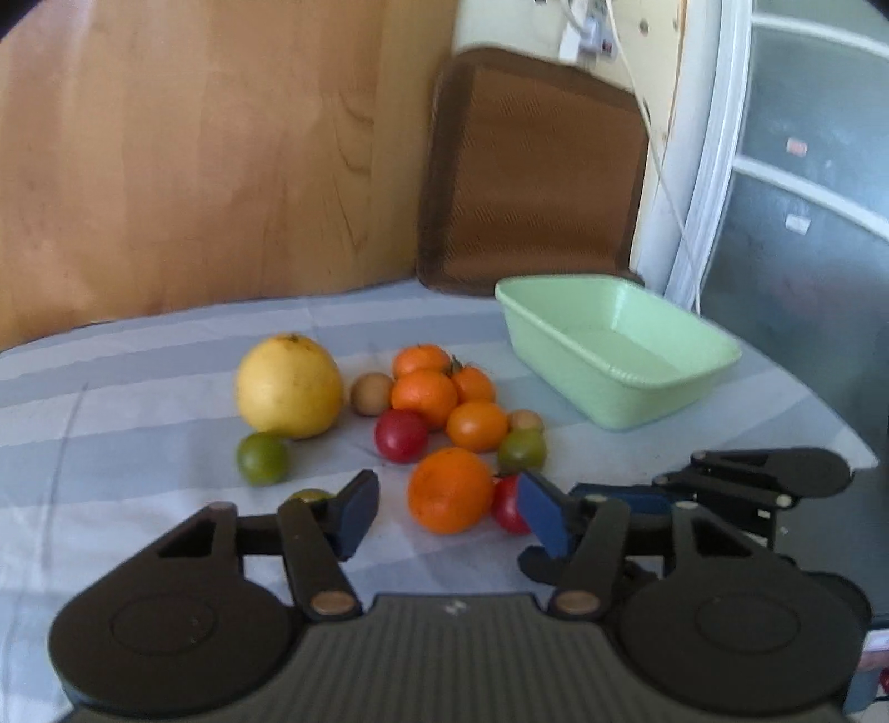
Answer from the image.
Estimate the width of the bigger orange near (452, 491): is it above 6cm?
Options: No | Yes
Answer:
No
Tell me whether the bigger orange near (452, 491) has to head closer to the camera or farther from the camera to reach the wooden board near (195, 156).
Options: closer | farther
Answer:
farther
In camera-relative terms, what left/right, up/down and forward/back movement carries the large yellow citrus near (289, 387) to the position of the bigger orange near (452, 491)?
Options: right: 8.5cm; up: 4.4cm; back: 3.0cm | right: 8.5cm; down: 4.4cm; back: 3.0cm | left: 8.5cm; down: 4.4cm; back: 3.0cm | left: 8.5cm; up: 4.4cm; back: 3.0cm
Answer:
right: 8.5cm; down: 4.4cm; back: 3.0cm
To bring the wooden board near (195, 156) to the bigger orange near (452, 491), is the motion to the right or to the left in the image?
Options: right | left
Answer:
right
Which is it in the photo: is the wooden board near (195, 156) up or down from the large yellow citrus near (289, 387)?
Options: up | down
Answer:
up
